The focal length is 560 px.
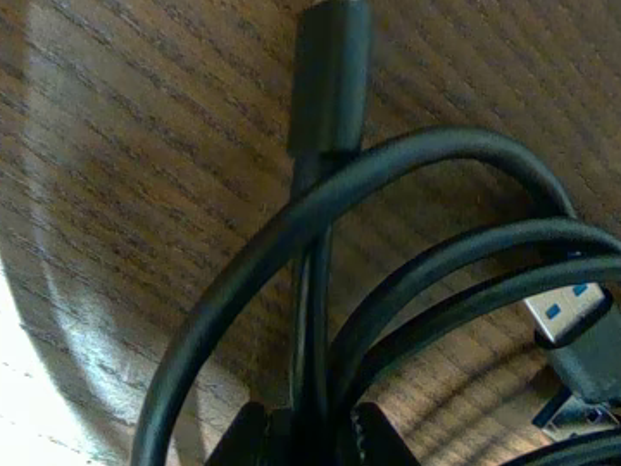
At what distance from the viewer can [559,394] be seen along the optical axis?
0.114m

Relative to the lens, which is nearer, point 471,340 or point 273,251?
point 273,251

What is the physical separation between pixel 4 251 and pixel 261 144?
0.127 ft

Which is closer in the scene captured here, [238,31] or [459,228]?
[238,31]

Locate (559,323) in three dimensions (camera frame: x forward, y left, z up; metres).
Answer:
(0.102, -0.046, -0.017)

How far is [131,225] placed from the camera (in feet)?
0.263

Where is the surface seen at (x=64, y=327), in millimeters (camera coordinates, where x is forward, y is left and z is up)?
(84, 37, -14)

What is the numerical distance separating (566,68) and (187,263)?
6.5 centimetres

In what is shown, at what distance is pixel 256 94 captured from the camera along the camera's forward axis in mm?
77

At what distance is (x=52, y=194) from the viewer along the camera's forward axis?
0.248 feet

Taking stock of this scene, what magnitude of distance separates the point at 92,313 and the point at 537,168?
7.3cm

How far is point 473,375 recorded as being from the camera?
10.8 cm

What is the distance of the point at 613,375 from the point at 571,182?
40 mm

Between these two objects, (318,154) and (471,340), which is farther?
(471,340)

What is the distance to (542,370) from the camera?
11.2cm

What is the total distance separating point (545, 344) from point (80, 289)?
3.24 inches

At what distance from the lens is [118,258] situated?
81 mm

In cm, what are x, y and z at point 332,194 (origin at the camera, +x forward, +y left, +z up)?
(7.9, -0.3, 0.5)

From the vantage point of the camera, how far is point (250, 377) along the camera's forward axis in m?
0.095

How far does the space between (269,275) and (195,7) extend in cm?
3.7

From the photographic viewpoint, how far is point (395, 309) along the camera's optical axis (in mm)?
91
